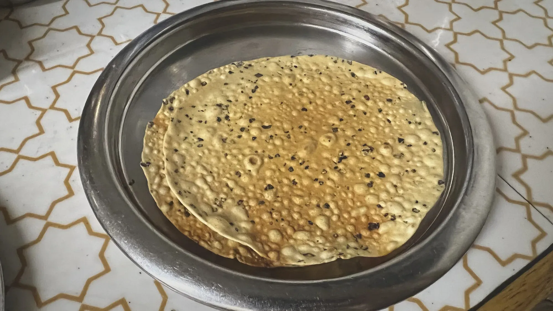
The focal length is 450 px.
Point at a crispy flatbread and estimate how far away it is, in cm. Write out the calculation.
Pixel: (304, 157)
Edges: (164, 137), (441, 177)
Span in pixels = sqrt((441 - 164)^2 + (177 - 137)^2) = 280 px
Real span ≈ 16.7 cm
Distance = focal length * real span / span in pixels = 450 * 16.7 / 280 = 26.8 cm
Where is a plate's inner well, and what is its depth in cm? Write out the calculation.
Pixel: (274, 45)
Edges: (119, 89), (465, 125)
Span in pixels = sqrt((465 - 119)^2 + (125 - 89)^2) = 348 px
Real span ≈ 23.5 cm
Distance = focal length * real span / span in pixels = 450 * 23.5 / 348 = 30.4 cm
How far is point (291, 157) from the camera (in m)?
0.270
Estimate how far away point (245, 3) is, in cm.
32.4
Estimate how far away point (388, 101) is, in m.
0.295
